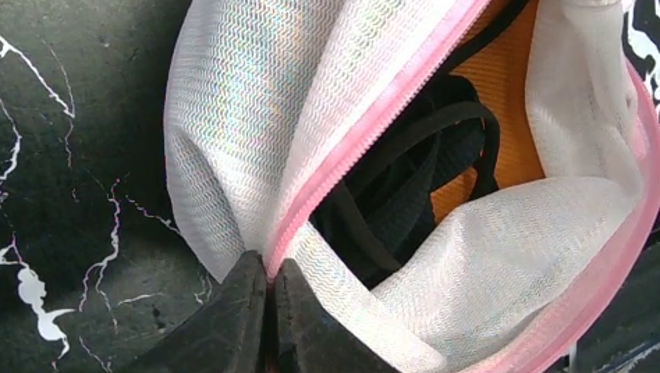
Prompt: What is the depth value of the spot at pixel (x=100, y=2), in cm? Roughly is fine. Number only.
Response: 19

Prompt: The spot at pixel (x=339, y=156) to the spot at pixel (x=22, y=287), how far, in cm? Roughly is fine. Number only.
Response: 13

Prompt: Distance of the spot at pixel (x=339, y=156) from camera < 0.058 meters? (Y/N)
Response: N.

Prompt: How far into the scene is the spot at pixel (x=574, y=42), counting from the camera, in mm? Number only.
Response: 190

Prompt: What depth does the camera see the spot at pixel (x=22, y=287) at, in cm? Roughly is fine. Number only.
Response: 20

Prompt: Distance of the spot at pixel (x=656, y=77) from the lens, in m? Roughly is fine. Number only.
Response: 0.33

